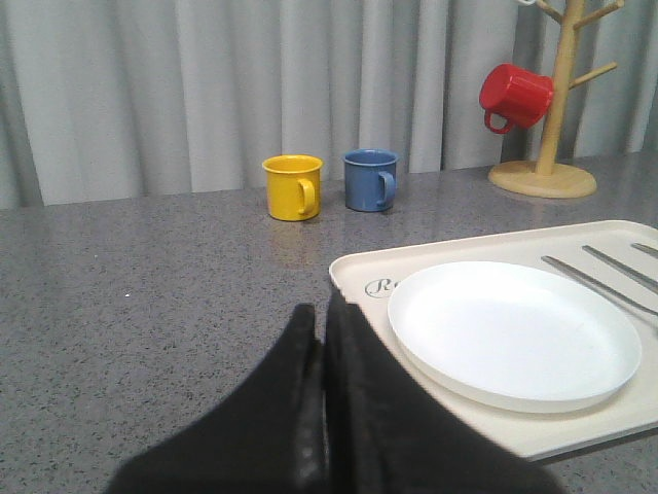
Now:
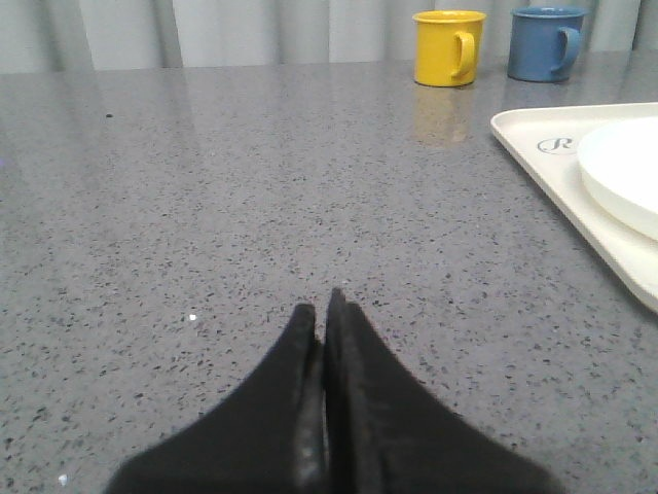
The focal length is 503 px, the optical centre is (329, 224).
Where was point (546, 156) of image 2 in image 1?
[371, 301]
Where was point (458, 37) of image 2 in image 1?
[300, 184]
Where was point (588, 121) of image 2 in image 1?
[403, 259]
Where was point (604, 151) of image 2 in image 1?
[409, 299]
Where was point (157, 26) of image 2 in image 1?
[14, 169]
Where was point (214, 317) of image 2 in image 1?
out of view
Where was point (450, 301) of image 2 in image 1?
hidden
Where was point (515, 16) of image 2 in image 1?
[345, 163]
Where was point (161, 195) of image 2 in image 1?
[37, 383]
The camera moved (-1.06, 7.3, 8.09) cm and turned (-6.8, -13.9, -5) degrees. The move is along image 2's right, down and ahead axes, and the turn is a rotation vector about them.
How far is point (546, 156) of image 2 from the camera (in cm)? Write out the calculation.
Same point in image 1: (371, 301)
Lens distortion: small
Without the rotation = (371, 301) rotated by (6.8, 13.9, 5) degrees = (493, 252)
Shift in y = 252 - 156 = 96 px
Pixels from centre = 252 - 224 = 28 px
Depth = (focal length · move down - pixels from centre · move ahead) / shift = (503 · 7.3 - 28 · 8.09) / 96 = (3671.9 - 226.52) / 96 = 3445.38 / 96 = 35.9 cm
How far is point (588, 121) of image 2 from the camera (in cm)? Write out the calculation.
Same point in image 1: (403, 259)
Lens distortion: small
Without the rotation = (403, 259) rotated by (6.8, 13.9, 5) degrees = (534, 212)
Shift in y = 212 - 121 = 91 px
Pixels from centre = 212 - 224 = -12 px
Depth = (focal length · move down - pixels from centre · move ahead) / shift = (503 · 7.3 - (-12) · 8.09) / 91 = (3671.9 - (-97.08)) / 91 = 3768.98 / 91 = 41.4 cm
